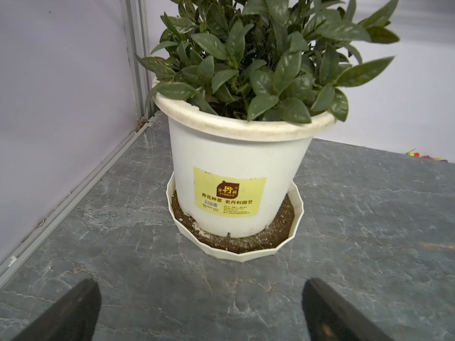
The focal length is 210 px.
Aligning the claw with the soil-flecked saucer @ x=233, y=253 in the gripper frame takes 3.6 centimeters right and 8.2 centimeters down.
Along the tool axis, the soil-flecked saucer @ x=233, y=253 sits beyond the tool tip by 9.4 centimeters.
